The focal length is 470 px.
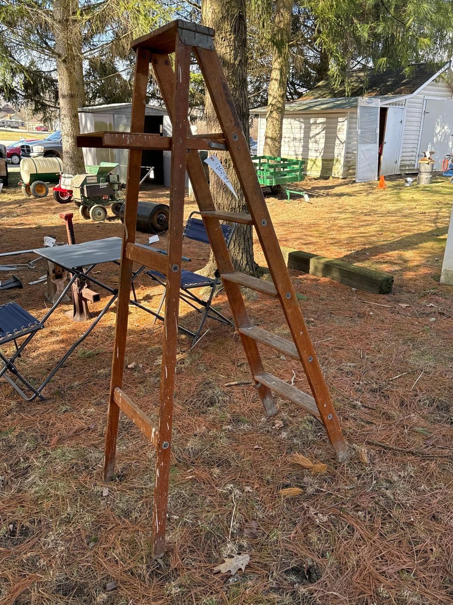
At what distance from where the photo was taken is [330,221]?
9.55 m

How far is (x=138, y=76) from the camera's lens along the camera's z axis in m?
2.08

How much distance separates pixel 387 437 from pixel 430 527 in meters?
0.67

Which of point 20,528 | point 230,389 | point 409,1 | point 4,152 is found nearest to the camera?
point 20,528

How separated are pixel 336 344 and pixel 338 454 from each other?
1.51 m

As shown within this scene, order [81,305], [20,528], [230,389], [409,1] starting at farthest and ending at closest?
[409,1] → [81,305] → [230,389] → [20,528]

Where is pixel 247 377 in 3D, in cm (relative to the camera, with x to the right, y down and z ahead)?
(16, 56, 353)

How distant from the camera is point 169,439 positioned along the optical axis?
2.00 m

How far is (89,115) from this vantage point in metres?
12.9

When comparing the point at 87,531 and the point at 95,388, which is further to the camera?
the point at 95,388

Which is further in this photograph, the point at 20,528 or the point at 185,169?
the point at 20,528

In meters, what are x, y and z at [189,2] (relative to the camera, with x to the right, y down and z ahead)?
(-0.93, -7.45, 11.52)

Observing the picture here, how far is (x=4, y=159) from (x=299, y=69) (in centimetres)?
1131

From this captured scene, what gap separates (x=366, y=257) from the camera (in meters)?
6.73

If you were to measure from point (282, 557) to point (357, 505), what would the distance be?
50 centimetres

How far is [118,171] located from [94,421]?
37.2 ft

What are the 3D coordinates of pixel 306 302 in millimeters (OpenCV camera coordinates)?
(840, 3, 4951)

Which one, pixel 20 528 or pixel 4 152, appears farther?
pixel 4 152

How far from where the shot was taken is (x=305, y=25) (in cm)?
1680

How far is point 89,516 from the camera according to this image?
2279 mm

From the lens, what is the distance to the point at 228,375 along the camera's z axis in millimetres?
3564

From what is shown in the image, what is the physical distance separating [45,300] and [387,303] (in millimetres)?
3685

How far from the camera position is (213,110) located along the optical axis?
15.4ft
